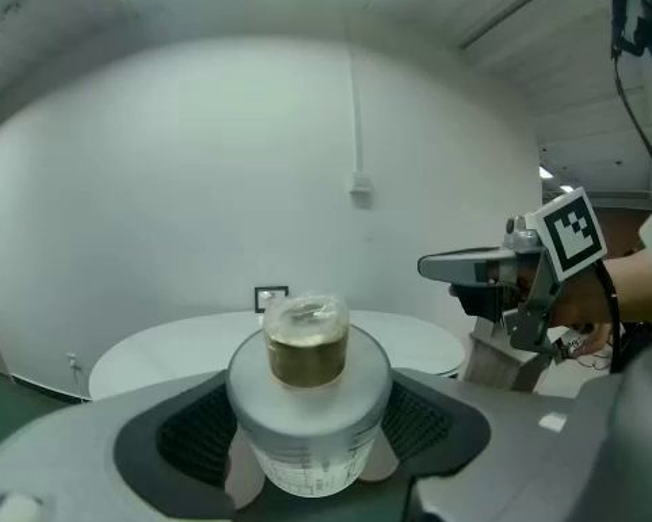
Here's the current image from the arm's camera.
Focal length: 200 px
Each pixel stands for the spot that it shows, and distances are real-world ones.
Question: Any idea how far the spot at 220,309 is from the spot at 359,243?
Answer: approx. 72.6 centimetres

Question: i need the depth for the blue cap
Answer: I'd need a view that shows the blue cap, and this one doesn't.

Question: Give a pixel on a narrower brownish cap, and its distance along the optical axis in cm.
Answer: 309,335, 5.8 centimetres

